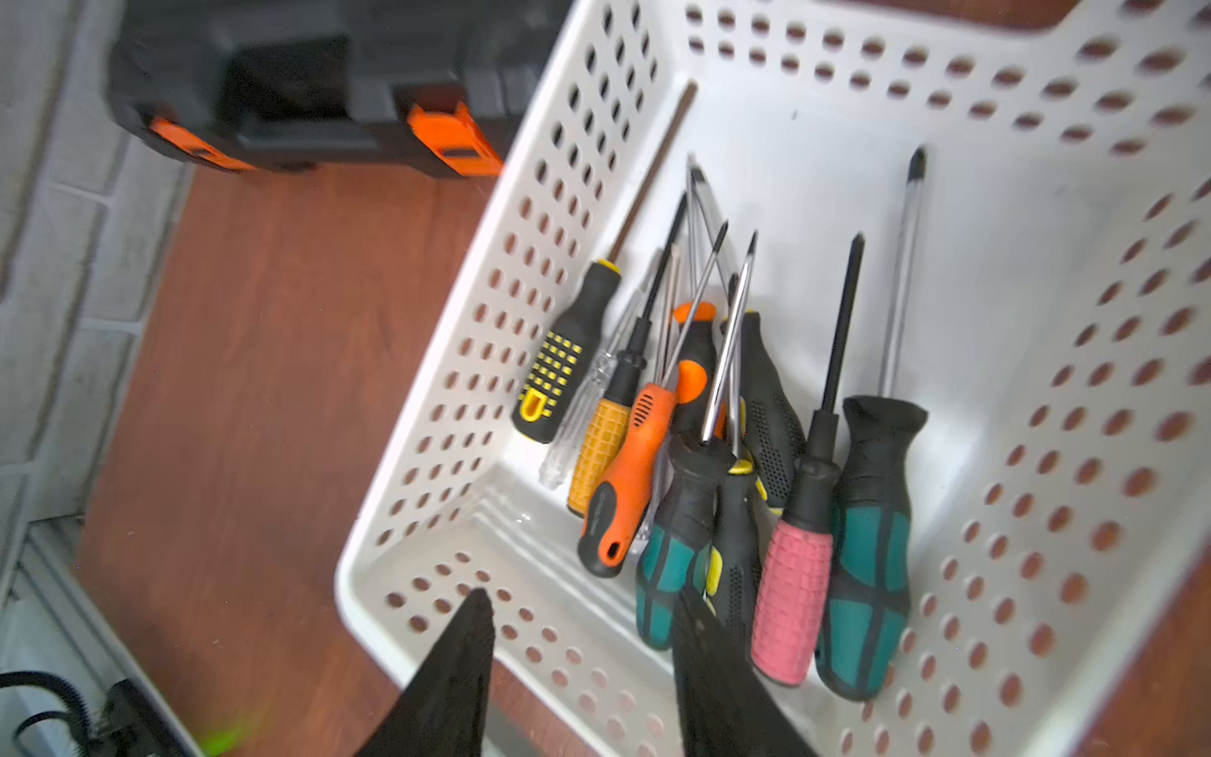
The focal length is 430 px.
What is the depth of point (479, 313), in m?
0.18
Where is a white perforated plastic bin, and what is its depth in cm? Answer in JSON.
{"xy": [1057, 366], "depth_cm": 15.0}
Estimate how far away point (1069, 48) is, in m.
0.13
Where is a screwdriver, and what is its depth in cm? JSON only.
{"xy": [796, 558], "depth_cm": 15.9}
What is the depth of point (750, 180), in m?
0.21
